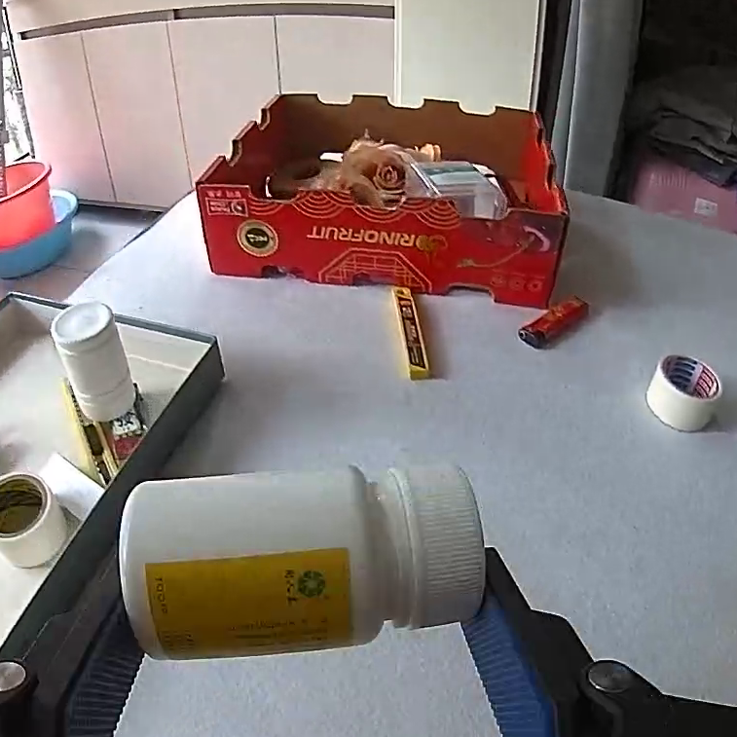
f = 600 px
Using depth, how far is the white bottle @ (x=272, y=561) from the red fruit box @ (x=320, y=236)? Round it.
about 40 cm
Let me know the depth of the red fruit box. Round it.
about 46 cm
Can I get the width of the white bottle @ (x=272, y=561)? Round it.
about 3 cm
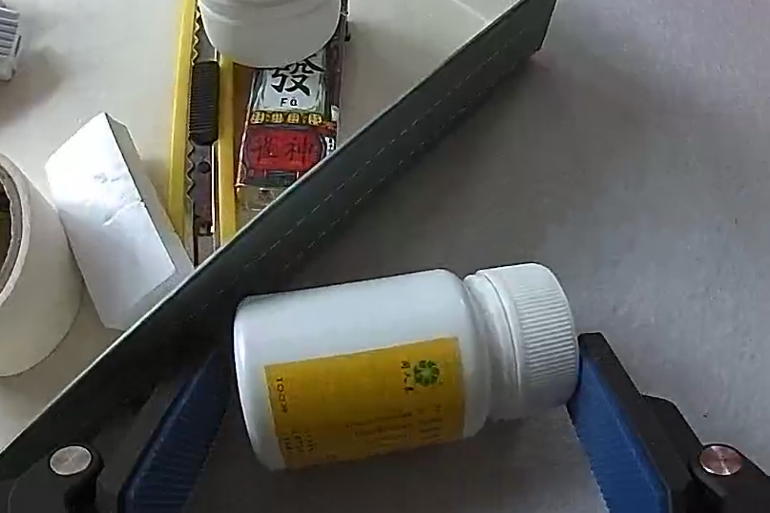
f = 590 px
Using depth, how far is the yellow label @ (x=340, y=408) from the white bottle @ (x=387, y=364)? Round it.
about 1 cm
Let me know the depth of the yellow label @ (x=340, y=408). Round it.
about 9 cm
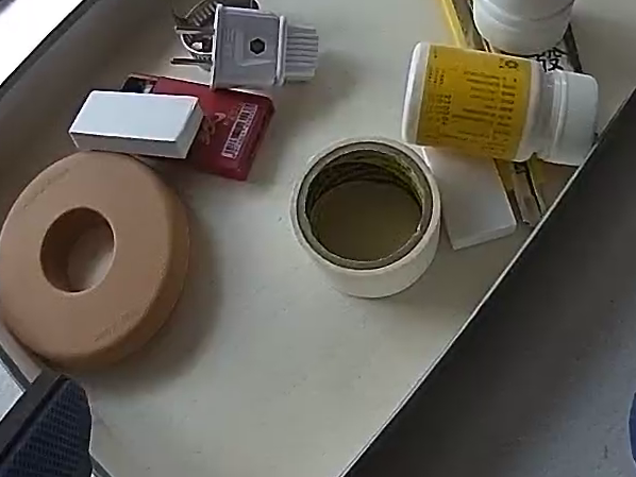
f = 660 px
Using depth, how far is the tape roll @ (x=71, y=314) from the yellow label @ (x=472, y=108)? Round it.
about 16 cm
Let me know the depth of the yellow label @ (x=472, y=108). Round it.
about 20 cm
